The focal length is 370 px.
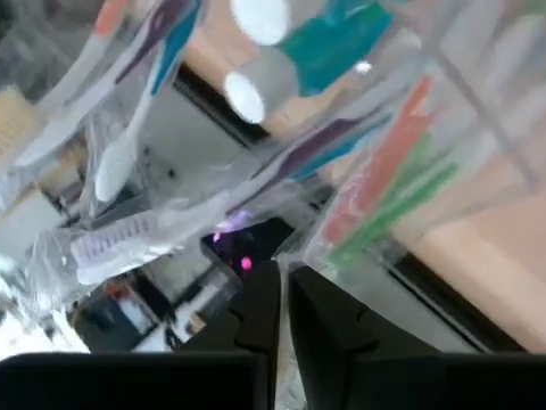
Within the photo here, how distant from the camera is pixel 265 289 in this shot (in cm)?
8.4

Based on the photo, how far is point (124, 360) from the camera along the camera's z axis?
0.034m

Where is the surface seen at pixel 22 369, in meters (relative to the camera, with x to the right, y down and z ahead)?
(-0.024, 0.016, 0.034)

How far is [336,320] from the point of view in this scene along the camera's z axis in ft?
0.230

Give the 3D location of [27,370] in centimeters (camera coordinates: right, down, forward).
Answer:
(-2.4, 1.6, 3.4)

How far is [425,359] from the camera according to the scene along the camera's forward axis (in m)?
0.039

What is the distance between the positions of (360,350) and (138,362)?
3.8cm

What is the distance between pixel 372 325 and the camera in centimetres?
6.8

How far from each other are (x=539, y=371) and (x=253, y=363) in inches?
1.09

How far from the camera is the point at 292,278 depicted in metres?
0.095

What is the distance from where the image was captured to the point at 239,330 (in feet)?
0.212

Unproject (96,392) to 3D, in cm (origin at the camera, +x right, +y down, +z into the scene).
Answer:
(-1.8, 1.9, 3.5)

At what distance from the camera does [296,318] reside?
0.093 meters

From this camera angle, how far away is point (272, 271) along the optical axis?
3.82 inches
